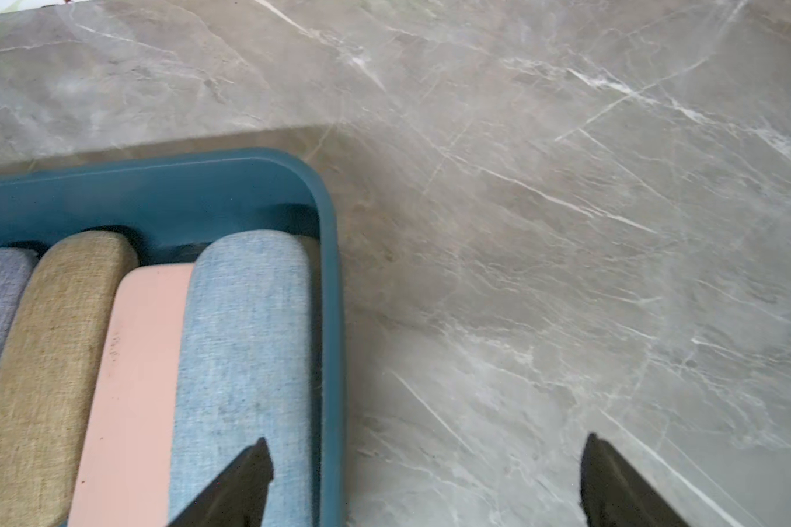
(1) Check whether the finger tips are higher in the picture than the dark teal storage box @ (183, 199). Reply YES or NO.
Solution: NO
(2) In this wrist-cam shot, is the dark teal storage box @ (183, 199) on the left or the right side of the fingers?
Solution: left
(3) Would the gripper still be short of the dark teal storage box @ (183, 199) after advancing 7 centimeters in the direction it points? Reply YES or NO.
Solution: YES
